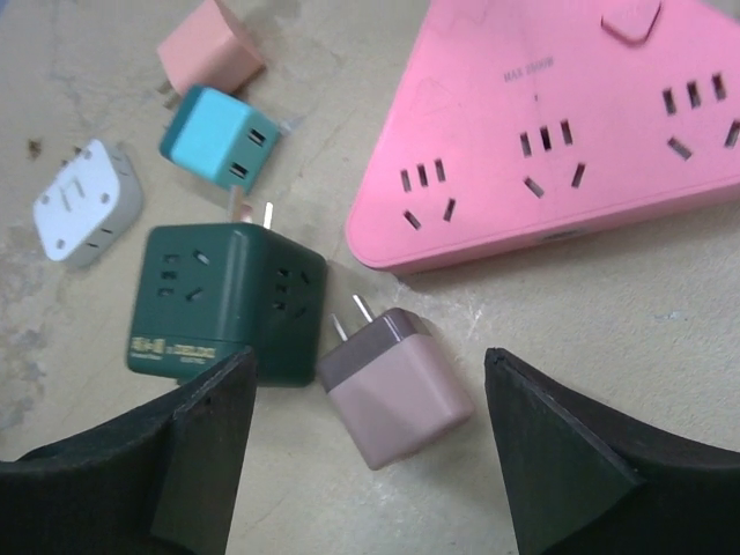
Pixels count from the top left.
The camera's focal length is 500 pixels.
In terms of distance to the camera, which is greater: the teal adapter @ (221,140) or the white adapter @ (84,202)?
The white adapter.

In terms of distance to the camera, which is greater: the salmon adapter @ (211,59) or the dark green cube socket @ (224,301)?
The salmon adapter.

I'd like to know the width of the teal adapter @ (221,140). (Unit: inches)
Approximately 2.0 in.

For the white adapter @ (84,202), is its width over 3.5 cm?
Yes.

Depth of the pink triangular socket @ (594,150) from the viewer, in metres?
Approximately 0.153 m.

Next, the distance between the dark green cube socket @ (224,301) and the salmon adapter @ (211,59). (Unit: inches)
Approximately 5.7 in.

